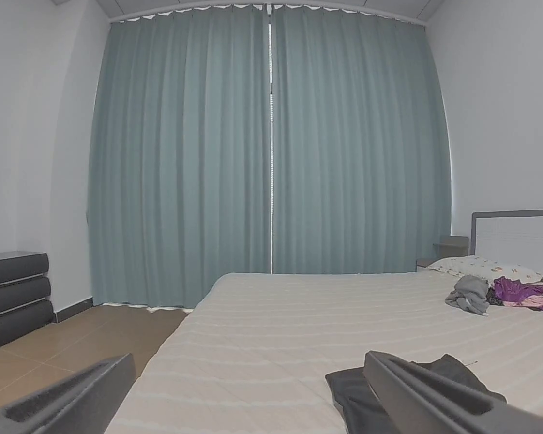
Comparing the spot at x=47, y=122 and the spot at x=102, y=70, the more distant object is the spot at x=102, y=70.
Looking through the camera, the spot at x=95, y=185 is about 1.93 meters away.
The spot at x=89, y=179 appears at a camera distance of 1.93 meters.
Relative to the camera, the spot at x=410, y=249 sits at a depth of 2.09 meters.
